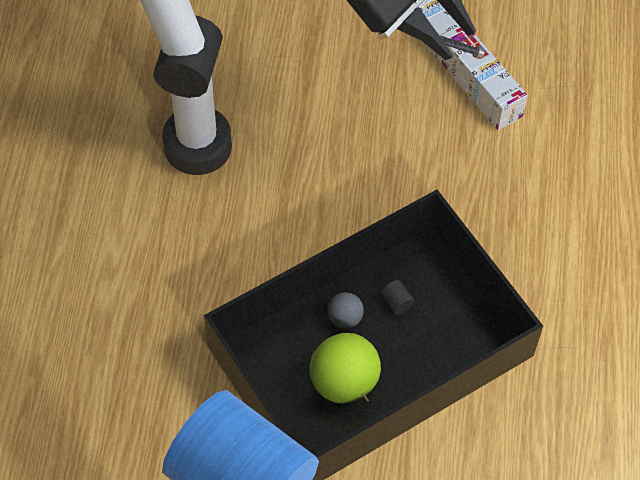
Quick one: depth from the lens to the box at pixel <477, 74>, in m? Around 1.77 m
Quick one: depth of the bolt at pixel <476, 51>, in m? Around 1.50 m
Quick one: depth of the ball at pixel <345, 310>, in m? Around 1.62 m
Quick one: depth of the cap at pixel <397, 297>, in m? Around 1.64 m
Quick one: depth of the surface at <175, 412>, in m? Around 1.60 m
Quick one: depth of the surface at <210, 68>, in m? Around 1.60 m
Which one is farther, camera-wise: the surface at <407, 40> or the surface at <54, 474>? The surface at <407, 40>
